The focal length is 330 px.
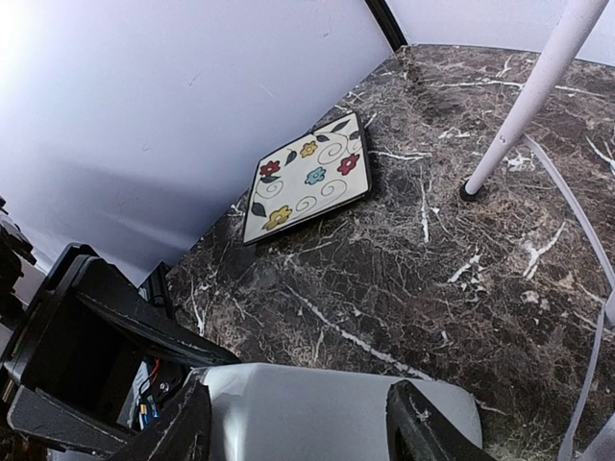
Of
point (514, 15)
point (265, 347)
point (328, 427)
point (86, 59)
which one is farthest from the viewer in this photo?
point (86, 59)

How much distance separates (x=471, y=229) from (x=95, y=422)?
309 millimetres

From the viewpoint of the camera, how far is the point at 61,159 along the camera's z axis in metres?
0.471

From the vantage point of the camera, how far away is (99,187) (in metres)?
0.530

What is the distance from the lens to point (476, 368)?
210 millimetres

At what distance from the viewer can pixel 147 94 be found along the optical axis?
501mm

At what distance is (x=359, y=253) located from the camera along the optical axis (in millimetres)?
341

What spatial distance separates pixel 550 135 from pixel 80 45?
0.680m

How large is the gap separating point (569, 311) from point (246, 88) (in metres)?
0.600

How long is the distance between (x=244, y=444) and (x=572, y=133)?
0.392m

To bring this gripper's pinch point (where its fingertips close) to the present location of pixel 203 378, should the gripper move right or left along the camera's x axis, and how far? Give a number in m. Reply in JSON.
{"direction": "left", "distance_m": 0.034}

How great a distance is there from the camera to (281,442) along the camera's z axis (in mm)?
85

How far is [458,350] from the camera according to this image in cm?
22.7

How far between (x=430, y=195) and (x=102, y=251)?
595 millimetres

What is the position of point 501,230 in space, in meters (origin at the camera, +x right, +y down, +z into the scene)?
(0.182, 0.000, 0.259)

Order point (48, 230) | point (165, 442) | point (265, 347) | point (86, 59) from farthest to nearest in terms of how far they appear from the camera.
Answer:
point (48, 230)
point (86, 59)
point (265, 347)
point (165, 442)

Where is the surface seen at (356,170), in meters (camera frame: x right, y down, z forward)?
(0.071, -0.075, 0.395)

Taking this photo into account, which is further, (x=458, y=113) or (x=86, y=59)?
(x=86, y=59)

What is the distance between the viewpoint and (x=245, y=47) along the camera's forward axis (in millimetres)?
546

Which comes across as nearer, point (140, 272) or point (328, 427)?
point (328, 427)

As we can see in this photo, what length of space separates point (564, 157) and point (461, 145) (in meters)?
0.122

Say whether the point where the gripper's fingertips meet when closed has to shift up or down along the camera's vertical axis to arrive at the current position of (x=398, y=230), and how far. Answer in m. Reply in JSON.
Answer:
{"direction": "up", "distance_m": 0.052}

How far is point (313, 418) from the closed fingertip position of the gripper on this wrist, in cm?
1.1

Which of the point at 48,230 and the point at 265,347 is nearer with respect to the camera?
the point at 265,347

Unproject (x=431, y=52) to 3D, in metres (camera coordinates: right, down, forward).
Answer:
(0.234, -0.314, 0.488)

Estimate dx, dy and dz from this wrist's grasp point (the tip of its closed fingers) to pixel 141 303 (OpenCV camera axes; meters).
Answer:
(-0.061, -0.024, 0.022)

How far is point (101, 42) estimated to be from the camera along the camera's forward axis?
16.55 inches
